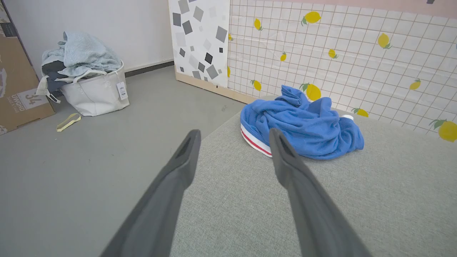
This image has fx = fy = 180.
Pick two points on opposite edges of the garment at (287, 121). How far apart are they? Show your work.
Physical span ≈ 20.2 cm
Opposite edges: (240, 119), (357, 125)
Apparent span = √((357 - 240)² + (125 - 119)²) = 117 px
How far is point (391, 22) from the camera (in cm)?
64.1
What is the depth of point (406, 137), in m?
0.348
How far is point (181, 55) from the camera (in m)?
1.345
